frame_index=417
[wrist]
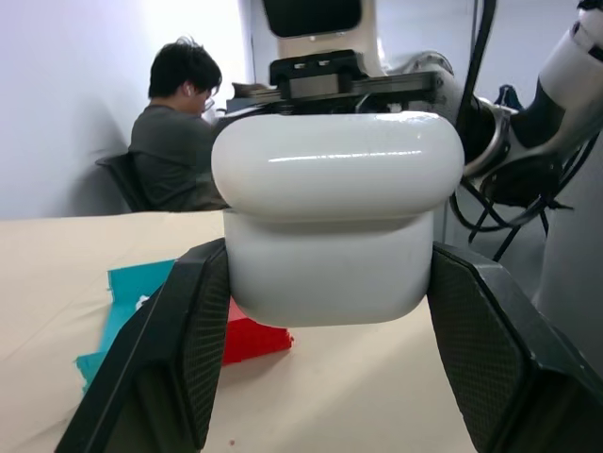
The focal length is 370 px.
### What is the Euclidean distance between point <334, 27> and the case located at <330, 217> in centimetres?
11.1

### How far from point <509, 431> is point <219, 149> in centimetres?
7.8

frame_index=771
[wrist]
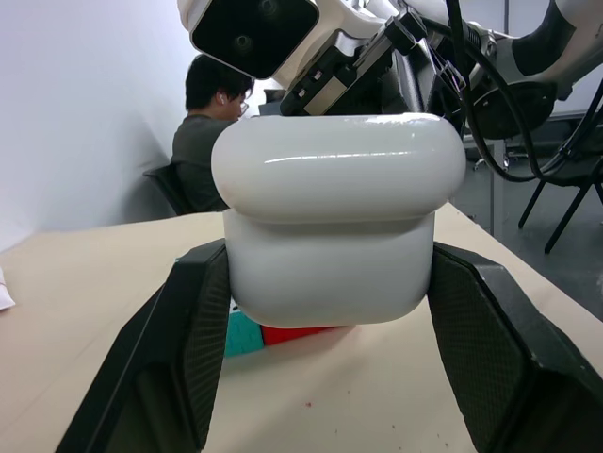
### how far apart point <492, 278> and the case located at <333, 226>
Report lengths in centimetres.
3.3

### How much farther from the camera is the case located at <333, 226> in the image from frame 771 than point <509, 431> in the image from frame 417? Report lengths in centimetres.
2.0

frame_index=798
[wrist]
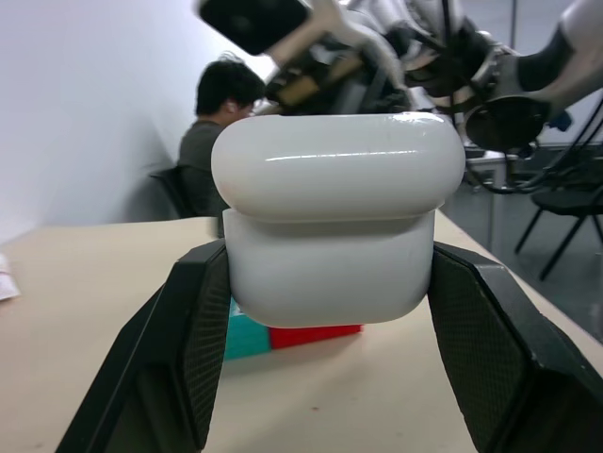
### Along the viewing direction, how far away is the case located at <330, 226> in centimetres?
8.4

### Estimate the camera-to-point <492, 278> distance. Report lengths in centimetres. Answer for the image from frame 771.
7.1

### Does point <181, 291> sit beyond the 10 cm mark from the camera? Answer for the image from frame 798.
no

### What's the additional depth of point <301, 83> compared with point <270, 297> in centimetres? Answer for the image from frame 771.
6.9

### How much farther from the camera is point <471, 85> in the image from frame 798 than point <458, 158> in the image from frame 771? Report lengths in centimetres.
22.4

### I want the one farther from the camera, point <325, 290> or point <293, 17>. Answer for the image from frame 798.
point <293, 17>

